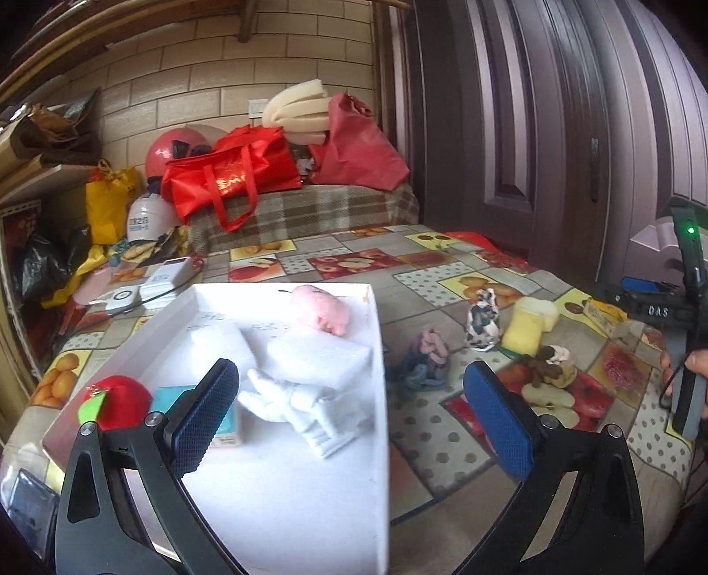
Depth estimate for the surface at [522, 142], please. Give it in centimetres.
Approximately 62.4 centimetres.
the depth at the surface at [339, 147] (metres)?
I'd estimate 0.740 metres.
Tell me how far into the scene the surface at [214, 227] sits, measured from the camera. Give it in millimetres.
Estimated at 694 millimetres.
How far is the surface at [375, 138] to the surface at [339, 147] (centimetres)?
Just about 12.6 centimetres.
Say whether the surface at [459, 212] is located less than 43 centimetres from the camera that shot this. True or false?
False
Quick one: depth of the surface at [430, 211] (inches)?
Depth: 35.6 inches.
